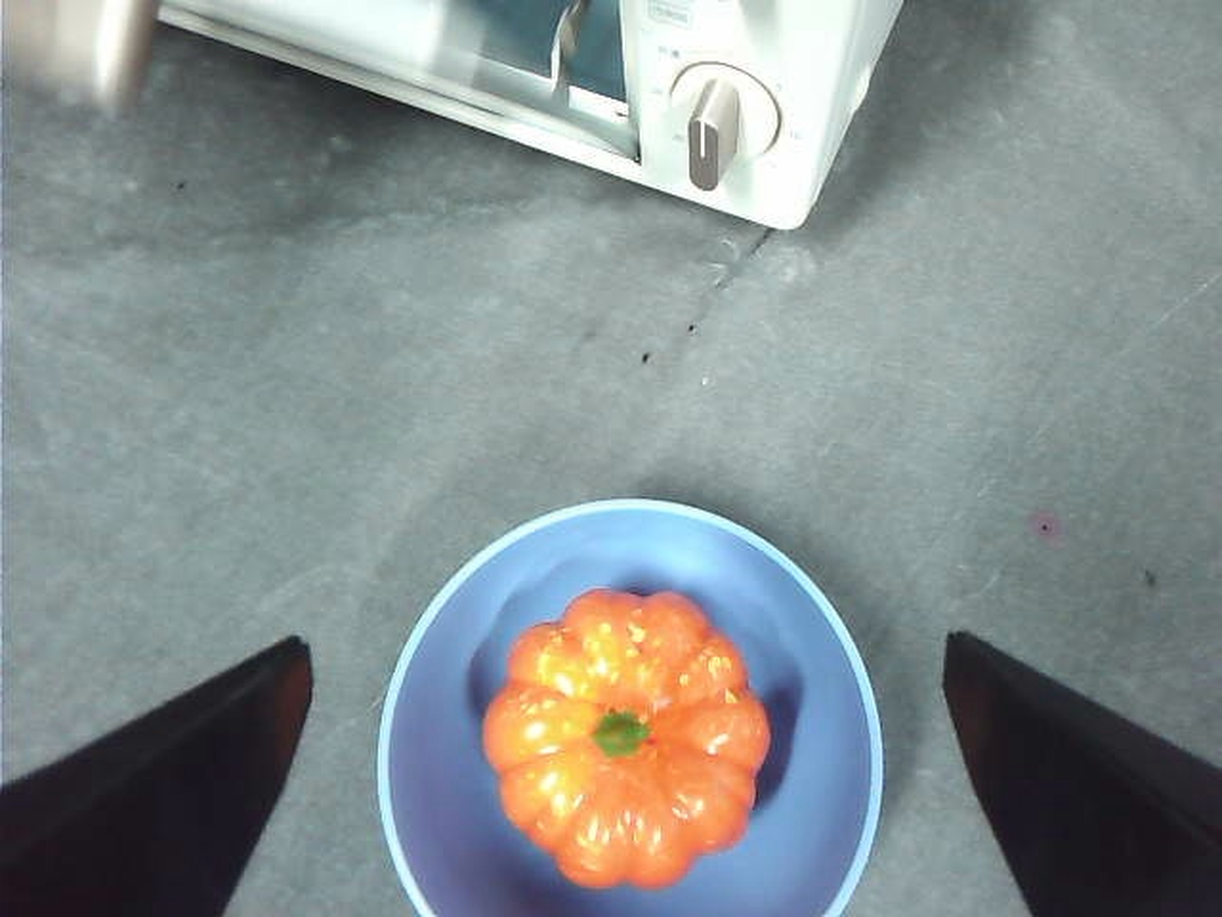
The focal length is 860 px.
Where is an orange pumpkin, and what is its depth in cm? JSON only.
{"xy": [627, 734], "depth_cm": 22.8}
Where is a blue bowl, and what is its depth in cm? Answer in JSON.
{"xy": [438, 767], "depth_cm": 25.6}
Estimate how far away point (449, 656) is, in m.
0.26
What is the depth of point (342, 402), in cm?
33.2
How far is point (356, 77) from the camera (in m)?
0.36
